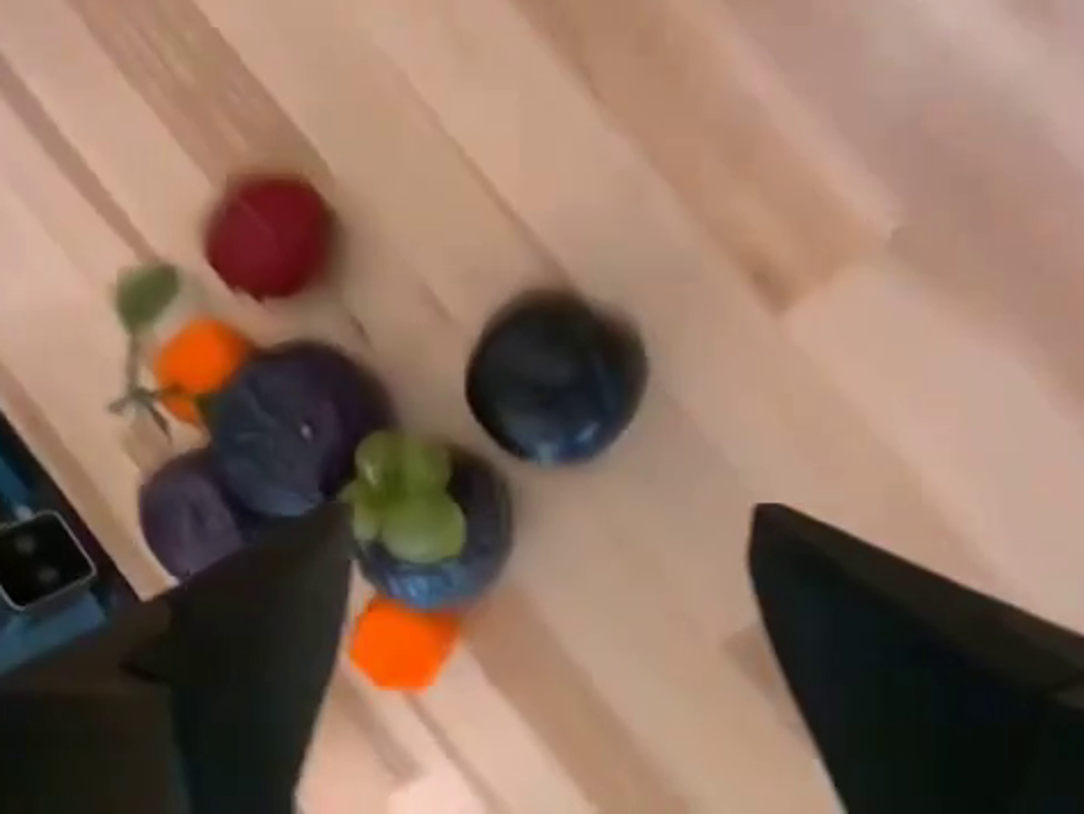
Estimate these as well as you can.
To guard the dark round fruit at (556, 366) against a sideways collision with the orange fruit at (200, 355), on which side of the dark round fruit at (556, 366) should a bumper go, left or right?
Left
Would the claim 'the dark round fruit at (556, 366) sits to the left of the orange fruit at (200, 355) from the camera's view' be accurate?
No
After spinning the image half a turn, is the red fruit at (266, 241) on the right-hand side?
Yes
